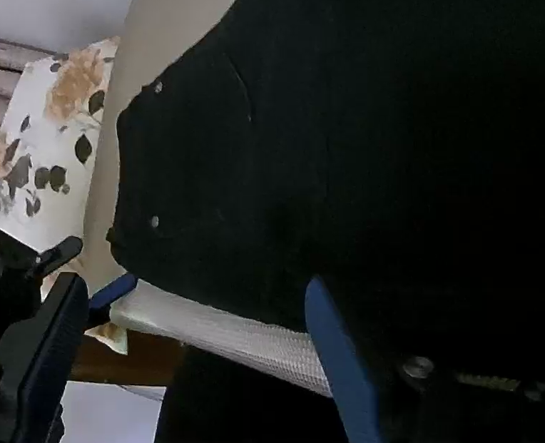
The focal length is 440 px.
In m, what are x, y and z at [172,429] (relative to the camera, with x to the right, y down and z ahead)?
(-0.071, 0.167, 0.315)

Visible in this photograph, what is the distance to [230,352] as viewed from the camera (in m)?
0.259

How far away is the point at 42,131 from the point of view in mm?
805

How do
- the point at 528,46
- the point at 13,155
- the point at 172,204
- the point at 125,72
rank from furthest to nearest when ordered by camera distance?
1. the point at 13,155
2. the point at 125,72
3. the point at 172,204
4. the point at 528,46

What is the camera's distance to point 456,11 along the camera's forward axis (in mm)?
137

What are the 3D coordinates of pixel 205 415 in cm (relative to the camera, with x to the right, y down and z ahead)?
(-4.4, 14.4, 30.0)

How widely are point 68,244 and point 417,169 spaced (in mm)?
300

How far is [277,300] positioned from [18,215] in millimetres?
775

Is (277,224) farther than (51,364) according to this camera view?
Yes

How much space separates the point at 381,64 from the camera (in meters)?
0.168

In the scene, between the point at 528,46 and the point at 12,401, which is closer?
the point at 12,401

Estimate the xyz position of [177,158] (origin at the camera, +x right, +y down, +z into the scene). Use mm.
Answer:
(-69, -46, 314)

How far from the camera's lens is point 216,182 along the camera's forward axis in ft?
0.894

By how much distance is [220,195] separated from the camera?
26.7cm

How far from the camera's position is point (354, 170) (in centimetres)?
17.5

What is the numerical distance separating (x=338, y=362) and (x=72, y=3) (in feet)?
3.634

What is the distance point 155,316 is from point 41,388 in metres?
0.308

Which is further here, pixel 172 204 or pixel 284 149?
pixel 172 204

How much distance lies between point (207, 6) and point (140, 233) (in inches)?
9.10

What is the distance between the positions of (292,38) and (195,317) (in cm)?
19.8

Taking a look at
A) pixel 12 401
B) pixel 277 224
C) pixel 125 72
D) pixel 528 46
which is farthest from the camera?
pixel 125 72

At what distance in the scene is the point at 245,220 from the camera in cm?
23.9

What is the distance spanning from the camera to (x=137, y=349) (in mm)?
1241
